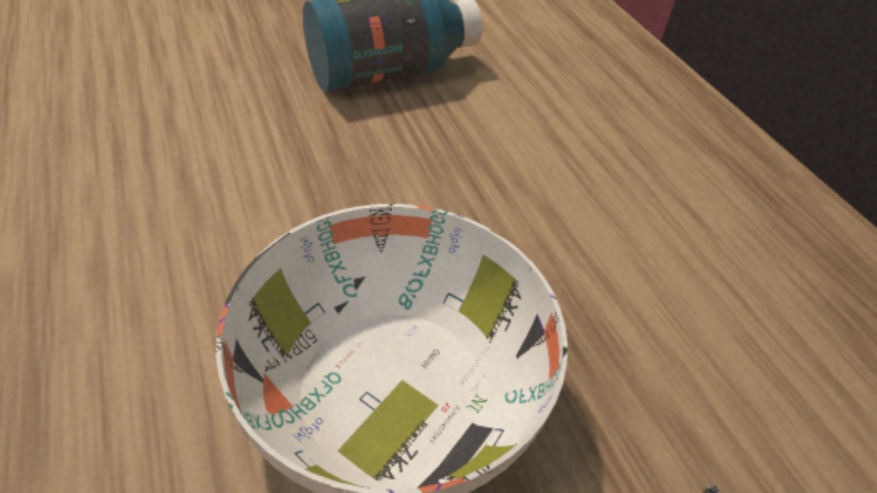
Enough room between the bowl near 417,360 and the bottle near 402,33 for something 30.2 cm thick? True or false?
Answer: false
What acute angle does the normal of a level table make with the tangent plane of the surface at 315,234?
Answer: about 5 deg
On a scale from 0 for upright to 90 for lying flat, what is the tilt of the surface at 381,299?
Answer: about 48 deg
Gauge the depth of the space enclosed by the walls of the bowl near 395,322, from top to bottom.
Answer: about 4.6 cm
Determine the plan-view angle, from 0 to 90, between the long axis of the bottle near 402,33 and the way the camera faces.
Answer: about 61 deg
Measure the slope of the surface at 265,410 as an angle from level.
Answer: about 54 deg
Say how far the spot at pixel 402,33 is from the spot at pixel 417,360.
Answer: about 21.2 cm
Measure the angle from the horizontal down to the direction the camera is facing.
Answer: about 47 deg
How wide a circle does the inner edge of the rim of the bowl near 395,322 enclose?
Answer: about 12.2 cm
